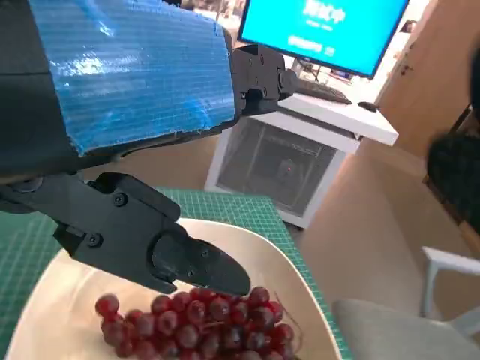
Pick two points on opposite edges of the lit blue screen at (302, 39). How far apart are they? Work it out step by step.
Actual size ≈ 57.3 cm
Endpoints: (240, 39), (391, 39)
Apparent size = 391 - 240 = 151 px
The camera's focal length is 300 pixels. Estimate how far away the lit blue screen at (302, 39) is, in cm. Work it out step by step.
Depth = focal length × actual size / apparent size = 300 × 57.3 / 151 = 113.8 cm
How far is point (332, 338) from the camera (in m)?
0.24
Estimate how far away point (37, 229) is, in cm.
32.7
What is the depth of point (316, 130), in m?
1.14
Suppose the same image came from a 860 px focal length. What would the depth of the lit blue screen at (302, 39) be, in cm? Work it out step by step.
Depth = focal length × actual size / apparent size = 860 × 57.3 / 151 = 326.3 cm
